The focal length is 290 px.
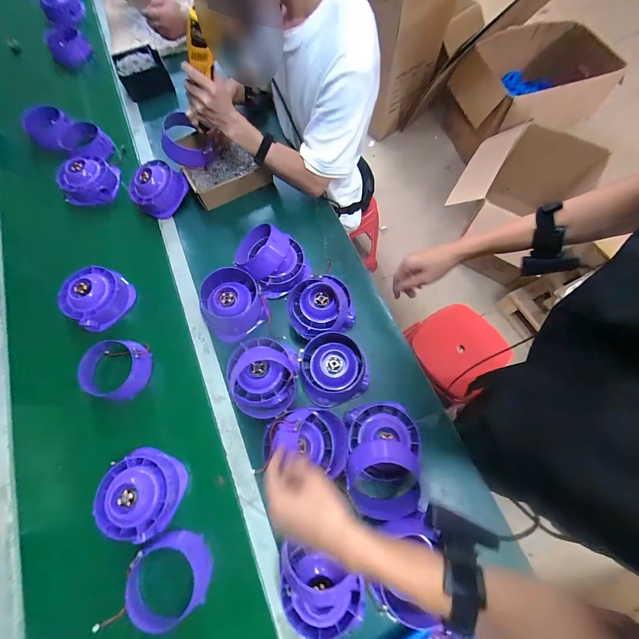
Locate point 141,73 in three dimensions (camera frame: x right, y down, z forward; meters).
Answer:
(-0.517, -0.715, 0.845)

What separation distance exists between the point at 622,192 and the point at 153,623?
903 mm

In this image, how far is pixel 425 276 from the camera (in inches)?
20.59

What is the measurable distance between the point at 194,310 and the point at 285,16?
638mm

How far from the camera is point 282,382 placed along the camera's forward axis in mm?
579

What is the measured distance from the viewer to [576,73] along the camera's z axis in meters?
1.339

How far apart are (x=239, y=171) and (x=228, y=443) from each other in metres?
0.689

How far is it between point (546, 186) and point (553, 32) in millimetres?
760

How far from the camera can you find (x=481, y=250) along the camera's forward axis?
1.570ft

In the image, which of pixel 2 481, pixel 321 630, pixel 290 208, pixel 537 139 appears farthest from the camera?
pixel 537 139

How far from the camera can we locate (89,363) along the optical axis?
600 millimetres

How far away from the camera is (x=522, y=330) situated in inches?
48.88

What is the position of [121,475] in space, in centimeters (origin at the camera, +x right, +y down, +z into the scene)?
(-35.5, 27.9, 52.1)

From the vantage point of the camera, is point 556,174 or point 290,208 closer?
point 290,208

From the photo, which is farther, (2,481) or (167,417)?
(167,417)

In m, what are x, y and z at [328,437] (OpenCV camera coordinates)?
(0.016, 0.219, 0.540)

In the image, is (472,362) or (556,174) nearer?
(472,362)

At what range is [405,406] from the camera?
0.590 m

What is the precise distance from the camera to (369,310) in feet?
2.124

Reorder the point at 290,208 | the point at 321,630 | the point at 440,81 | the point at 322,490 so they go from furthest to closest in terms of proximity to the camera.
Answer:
1. the point at 440,81
2. the point at 290,208
3. the point at 321,630
4. the point at 322,490

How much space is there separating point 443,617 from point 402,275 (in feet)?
1.480

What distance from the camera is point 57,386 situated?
2.310 feet

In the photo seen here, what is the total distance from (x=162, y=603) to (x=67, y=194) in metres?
0.931
